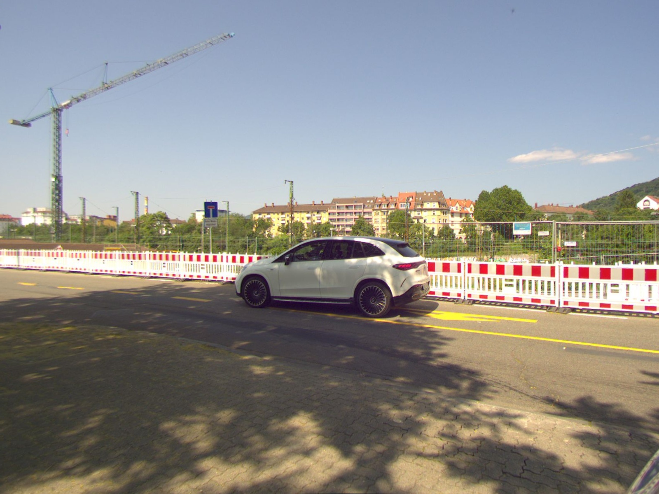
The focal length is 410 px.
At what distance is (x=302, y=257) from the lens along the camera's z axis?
406 inches

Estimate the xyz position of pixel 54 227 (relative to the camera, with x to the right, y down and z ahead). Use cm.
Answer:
(-4935, -347, 7594)

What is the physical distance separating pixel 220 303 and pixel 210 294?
1.77 m

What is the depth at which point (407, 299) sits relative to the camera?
8480 millimetres

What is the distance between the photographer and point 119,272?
18283mm

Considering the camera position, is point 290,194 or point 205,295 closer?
point 205,295

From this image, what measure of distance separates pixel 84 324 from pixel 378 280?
572 cm

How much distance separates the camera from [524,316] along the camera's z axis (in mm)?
8513

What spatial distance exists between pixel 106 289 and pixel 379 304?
10.0 meters

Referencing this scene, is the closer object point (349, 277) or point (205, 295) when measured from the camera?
point (349, 277)

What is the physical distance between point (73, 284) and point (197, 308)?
849cm

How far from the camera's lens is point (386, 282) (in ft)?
28.2

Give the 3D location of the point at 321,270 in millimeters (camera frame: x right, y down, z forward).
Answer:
(-160, 507, 9189)

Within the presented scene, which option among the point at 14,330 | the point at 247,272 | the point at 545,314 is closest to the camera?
the point at 14,330

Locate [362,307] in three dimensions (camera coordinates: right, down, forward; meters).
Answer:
(0.74, 1.28, 9.01)

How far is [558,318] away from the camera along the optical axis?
324 inches

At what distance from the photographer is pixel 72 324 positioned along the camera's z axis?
25.9ft

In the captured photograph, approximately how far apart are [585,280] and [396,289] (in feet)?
14.7

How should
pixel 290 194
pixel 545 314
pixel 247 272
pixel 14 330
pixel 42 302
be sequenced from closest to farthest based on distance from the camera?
pixel 14 330
pixel 545 314
pixel 247 272
pixel 42 302
pixel 290 194

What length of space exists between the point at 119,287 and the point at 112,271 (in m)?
4.85

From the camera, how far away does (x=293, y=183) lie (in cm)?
6102

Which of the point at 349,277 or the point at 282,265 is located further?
the point at 282,265

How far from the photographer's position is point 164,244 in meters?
56.3
